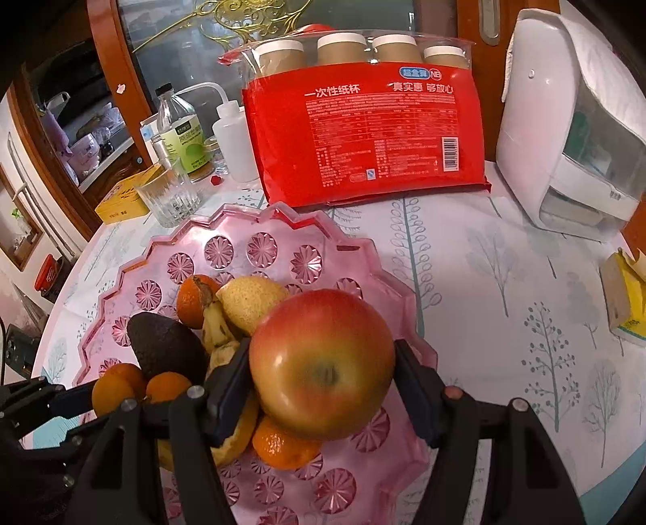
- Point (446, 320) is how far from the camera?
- 189 millimetres
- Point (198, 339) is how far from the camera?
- 171 millimetres
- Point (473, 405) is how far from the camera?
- 64 millimetres
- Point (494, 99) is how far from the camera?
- 234 millimetres
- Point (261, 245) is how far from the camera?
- 201 millimetres
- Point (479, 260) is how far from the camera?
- 217 millimetres
